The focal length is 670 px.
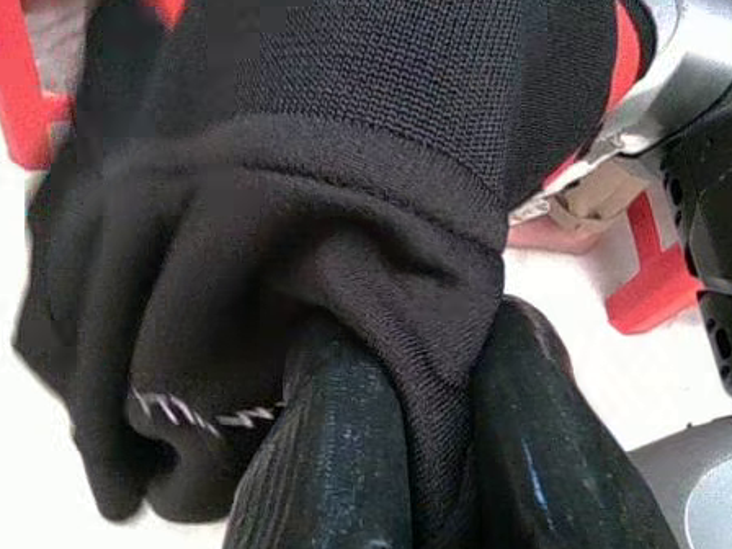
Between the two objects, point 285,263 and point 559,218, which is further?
point 559,218

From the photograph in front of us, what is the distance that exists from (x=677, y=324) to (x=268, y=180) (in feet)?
3.557

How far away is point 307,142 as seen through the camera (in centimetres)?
7.8

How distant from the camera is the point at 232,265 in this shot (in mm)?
89

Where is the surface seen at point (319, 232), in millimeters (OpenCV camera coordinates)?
(-6, -5, 80)

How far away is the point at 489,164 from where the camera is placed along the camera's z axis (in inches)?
3.20

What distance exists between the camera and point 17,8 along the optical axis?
70.3 centimetres

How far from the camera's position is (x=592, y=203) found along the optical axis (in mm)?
926

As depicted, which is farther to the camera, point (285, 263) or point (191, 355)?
point (191, 355)

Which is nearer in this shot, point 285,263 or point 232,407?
point 285,263

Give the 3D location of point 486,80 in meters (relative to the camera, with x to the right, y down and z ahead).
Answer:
(0.015, -0.024, 0.083)

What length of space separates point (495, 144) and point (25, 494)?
817 millimetres

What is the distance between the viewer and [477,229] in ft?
0.259

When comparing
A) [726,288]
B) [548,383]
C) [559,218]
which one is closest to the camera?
[548,383]

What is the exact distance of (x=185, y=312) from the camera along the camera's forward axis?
0.324 feet

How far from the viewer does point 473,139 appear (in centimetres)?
8.1

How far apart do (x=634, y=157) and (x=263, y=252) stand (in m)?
0.257

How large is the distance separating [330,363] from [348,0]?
4.5 centimetres

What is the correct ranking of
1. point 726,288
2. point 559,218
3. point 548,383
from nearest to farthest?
point 548,383 → point 726,288 → point 559,218

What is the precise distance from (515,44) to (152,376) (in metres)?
0.081

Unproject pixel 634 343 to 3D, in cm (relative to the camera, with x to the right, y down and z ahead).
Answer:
(41.2, 10.8, 100.4)

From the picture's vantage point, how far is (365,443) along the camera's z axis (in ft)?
0.210

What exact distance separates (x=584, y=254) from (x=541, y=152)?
993 millimetres
